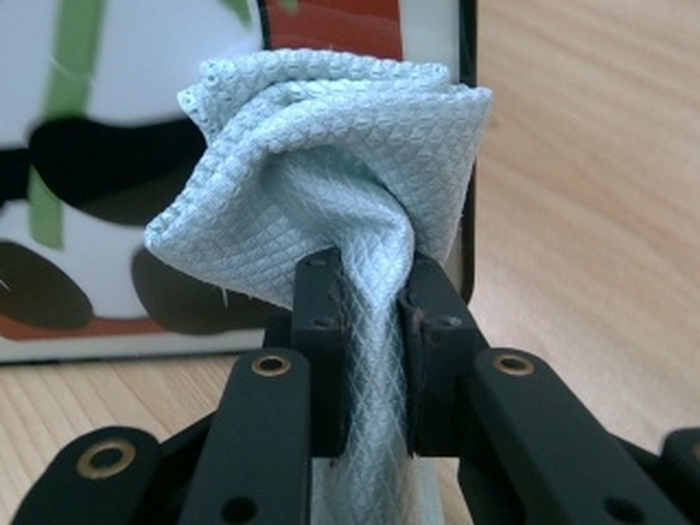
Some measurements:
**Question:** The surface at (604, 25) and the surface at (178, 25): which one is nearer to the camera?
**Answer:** The closer one is the surface at (178, 25).

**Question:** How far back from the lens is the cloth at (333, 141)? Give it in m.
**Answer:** Its depth is about 0.083 meters.

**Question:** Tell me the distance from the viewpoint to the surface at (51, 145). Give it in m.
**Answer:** That's 0.101 meters.

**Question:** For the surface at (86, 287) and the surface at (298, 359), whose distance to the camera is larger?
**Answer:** The surface at (86, 287) is deeper.

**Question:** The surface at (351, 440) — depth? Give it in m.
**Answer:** It's roughly 0.080 meters from the lens.

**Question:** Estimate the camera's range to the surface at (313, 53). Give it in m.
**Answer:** About 0.077 meters.

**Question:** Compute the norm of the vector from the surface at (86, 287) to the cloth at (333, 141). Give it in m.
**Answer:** Around 0.096 meters.

